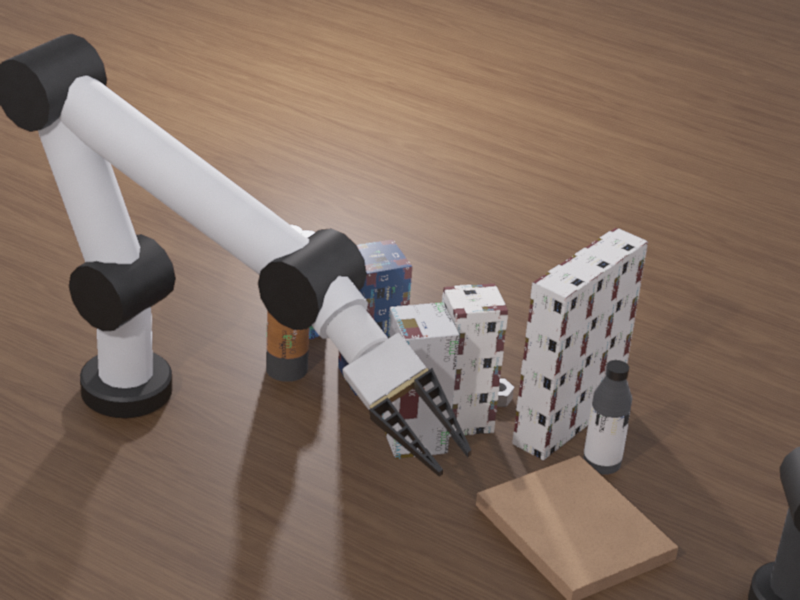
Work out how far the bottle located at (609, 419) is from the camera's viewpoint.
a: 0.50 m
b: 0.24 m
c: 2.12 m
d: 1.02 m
c: 2.12 m

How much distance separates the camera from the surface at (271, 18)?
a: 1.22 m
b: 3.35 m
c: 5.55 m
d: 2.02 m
b: 3.35 m

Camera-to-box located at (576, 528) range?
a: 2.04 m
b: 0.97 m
a: 2.04 m

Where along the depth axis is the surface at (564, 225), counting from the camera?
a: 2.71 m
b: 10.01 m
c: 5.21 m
a: 2.71 m

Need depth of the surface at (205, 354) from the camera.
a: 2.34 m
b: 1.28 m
a: 2.34 m

